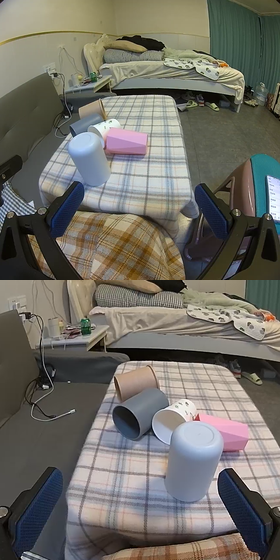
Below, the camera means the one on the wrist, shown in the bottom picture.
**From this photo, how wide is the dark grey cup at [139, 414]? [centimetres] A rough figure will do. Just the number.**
6

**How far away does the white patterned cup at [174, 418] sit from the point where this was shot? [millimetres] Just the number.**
350

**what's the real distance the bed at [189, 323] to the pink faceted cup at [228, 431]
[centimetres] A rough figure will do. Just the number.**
146

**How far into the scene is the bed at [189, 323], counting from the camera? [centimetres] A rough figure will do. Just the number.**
153

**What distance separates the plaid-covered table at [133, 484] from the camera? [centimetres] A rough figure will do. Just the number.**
30

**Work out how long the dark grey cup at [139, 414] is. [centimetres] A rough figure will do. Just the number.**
12

